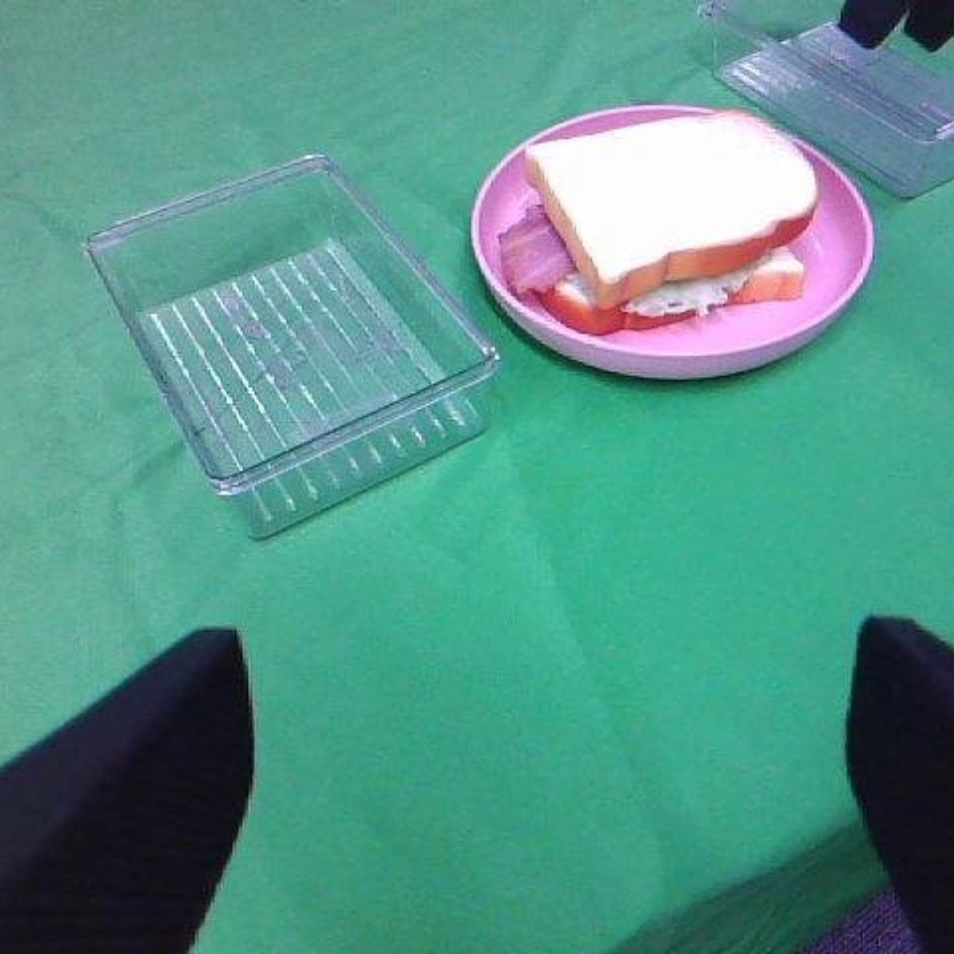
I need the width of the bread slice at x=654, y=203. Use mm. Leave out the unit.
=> 139
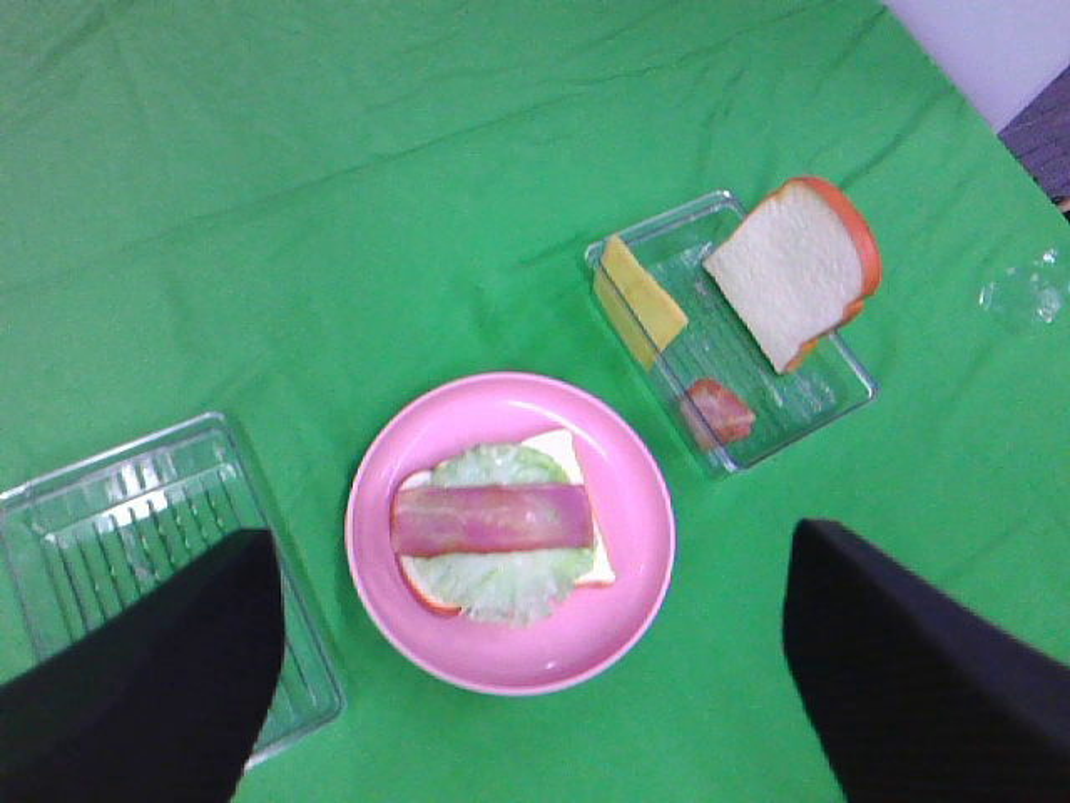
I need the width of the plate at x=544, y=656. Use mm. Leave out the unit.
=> 206
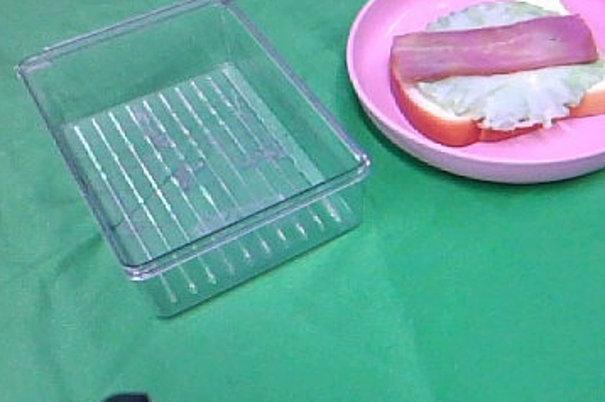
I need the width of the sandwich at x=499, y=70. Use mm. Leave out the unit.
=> 129
